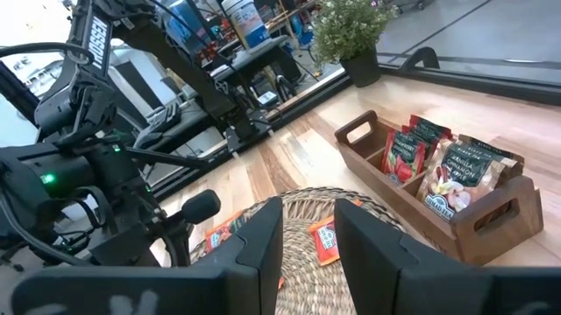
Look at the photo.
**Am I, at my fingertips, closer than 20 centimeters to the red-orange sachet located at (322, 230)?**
No

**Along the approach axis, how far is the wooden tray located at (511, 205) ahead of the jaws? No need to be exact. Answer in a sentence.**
In the pointing direction, the distance still to close between the jaws and the wooden tray located at (511, 205) is 0.10 meters.

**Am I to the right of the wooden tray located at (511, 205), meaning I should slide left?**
No

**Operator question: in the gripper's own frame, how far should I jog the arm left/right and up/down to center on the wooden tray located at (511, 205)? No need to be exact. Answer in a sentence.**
The alignment correction needed for the wooden tray located at (511, 205) in the end effector's frame is 0.17 meters to the right and 0.05 meters down.

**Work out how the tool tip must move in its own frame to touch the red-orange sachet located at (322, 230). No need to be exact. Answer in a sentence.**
Measured from the fingertips in gripper coordinates, the red-orange sachet located at (322, 230) lies 0.04 meters to the right, 0.15 meters down and 0.21 meters forward.

